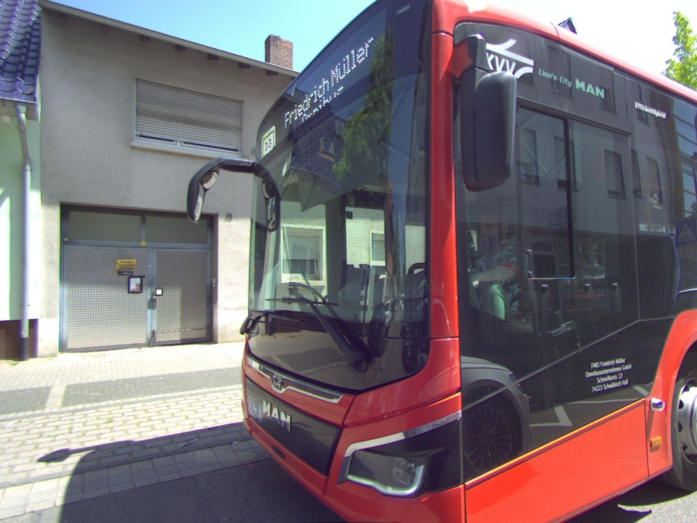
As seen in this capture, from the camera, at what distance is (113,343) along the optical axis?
28.3 feet

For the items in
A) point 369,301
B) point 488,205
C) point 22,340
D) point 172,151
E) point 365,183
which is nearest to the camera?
point 488,205

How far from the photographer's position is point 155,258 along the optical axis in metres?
9.11

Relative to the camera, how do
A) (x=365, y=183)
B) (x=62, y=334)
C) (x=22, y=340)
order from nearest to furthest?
(x=365, y=183)
(x=22, y=340)
(x=62, y=334)

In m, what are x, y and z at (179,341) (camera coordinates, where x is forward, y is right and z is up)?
(9.38, -3.69, -1.67)

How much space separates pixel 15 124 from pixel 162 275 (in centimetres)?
356

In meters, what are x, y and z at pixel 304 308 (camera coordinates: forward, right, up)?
(3.38, -0.35, -0.36)

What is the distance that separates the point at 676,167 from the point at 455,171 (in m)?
2.92

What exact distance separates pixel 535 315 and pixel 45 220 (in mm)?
8498

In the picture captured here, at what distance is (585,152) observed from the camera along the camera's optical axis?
2553 millimetres

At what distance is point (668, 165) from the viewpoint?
3799 mm

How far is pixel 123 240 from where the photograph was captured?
28.7 ft

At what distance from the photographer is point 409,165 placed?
102 inches

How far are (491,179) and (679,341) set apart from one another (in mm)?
1893

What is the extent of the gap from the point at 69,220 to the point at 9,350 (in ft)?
7.98

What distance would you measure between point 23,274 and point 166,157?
3.28m

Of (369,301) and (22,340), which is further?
(22,340)

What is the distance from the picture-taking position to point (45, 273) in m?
7.80

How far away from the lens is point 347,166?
3.18 m

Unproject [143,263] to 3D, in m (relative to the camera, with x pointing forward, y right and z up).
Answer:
(8.94, -4.26, -0.03)

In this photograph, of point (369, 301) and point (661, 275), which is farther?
point (661, 275)

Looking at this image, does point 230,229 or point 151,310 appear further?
point 230,229

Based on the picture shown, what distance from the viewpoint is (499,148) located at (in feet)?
6.72
